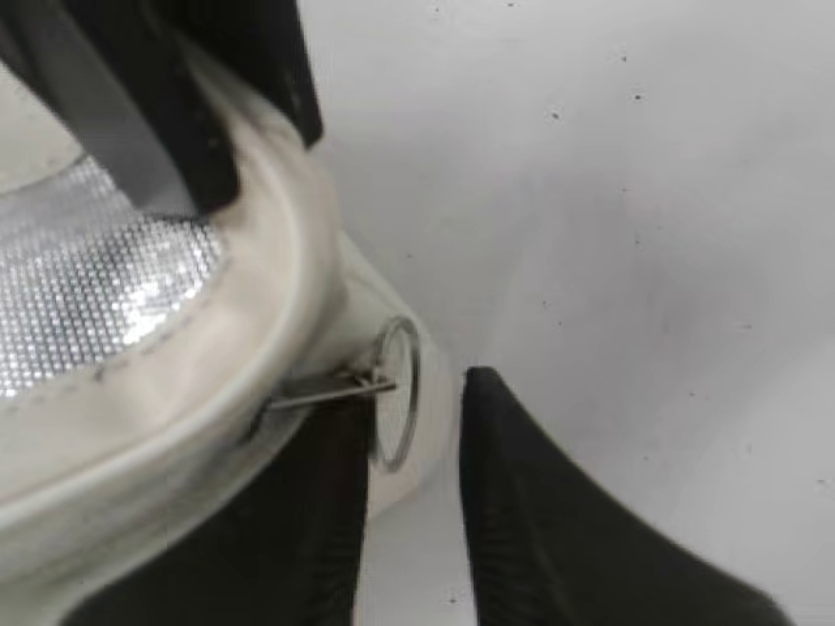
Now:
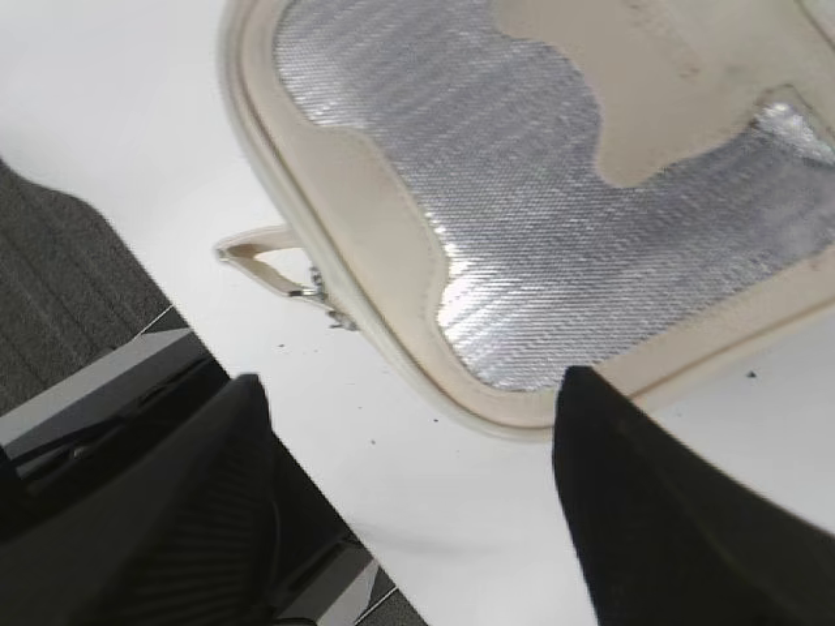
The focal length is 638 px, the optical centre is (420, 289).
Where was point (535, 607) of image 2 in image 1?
out of view
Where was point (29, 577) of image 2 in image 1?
on the gripper
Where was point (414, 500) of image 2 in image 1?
out of view
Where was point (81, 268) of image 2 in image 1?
out of view
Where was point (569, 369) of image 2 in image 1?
on the gripper
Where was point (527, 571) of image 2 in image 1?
out of view
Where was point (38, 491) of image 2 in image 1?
out of view
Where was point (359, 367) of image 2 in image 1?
out of view
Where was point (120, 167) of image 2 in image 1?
out of view
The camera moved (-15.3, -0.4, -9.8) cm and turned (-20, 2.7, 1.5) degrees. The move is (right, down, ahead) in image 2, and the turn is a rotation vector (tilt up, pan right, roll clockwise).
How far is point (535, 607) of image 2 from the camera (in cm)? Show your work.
Same point in image 1: out of view, so can't triangulate
Depth: about 29.9 cm
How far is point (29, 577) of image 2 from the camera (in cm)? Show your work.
Same point in image 1: it moves with the camera, so can't triangulate
Depth: about 6.2 cm
